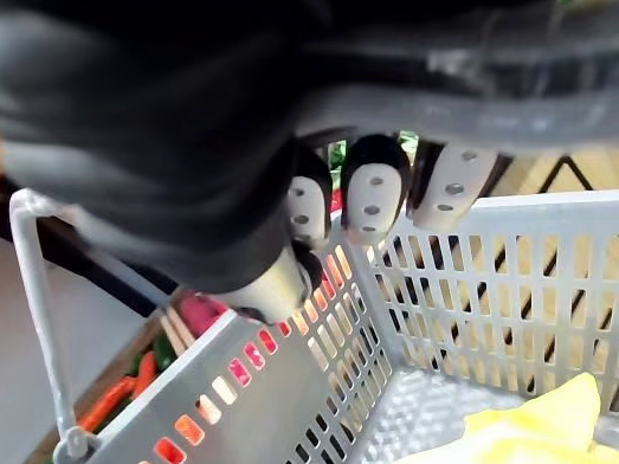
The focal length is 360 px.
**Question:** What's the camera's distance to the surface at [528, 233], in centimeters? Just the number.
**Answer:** 24.4

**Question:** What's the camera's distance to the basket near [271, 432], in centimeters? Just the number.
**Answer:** 25.2

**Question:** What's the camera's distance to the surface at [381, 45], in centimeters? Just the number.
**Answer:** 5.5

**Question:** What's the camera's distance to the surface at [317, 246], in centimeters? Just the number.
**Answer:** 11.6

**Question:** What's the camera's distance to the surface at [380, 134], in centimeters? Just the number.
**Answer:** 9.3

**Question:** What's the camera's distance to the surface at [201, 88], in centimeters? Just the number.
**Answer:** 5.0

